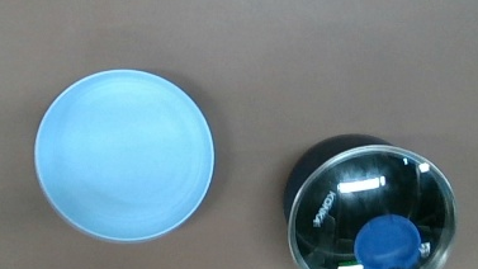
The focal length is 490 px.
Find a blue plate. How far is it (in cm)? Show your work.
Location: (123, 142)
Opposite edges: (62, 93), (187, 218)
Apparent span = √((187 - 62)² + (218 - 93)²) = 177 px
Physical span ≈ 19.9 cm
Distance from the camera = focal length × physical span / apparent span = 490 × 19.9 / 177 = 55.1 cm
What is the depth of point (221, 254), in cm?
60.4
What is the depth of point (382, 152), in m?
0.481
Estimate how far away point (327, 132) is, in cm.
56.8
